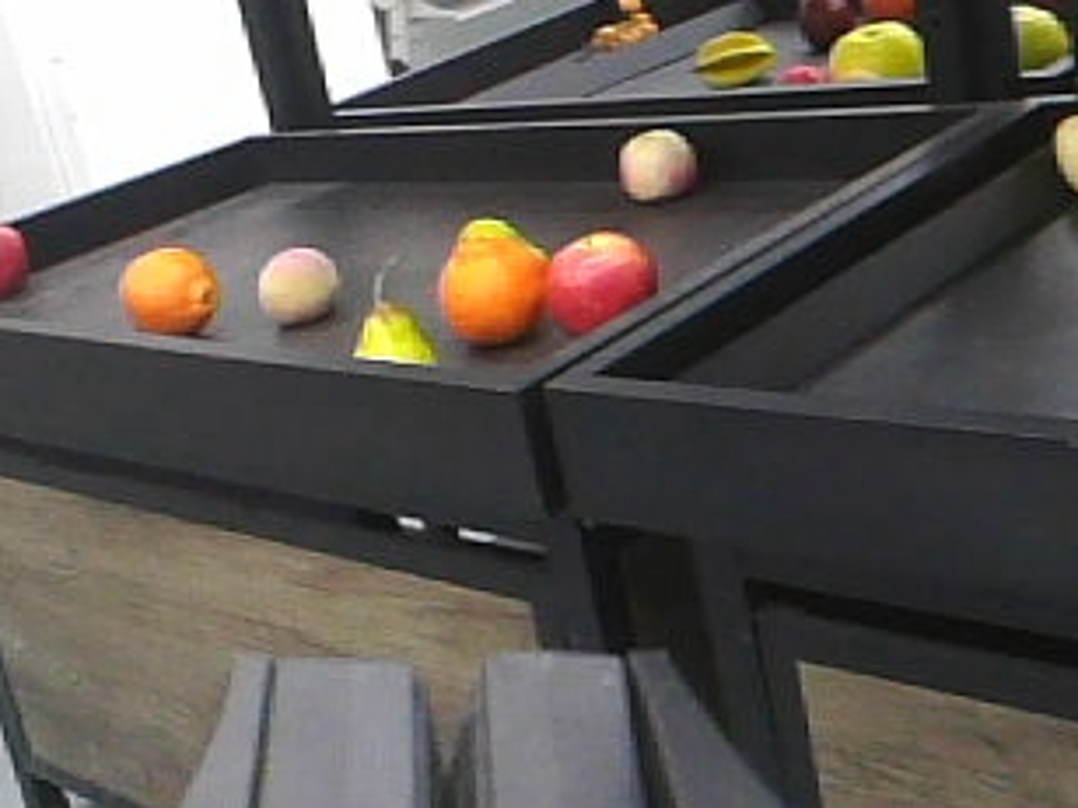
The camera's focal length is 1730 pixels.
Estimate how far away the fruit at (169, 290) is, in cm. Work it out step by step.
Actual size ≈ 9.4 cm
Edge pixels: (120, 290), (218, 290)
Size in the image = 218 − 120 = 98 px
Distance = focal length × actual size ÷ size in the image = 1730 × 9.4 ÷ 98 = 165.9 cm
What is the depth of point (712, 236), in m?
1.647
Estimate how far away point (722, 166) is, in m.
1.838
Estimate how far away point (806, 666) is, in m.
1.172
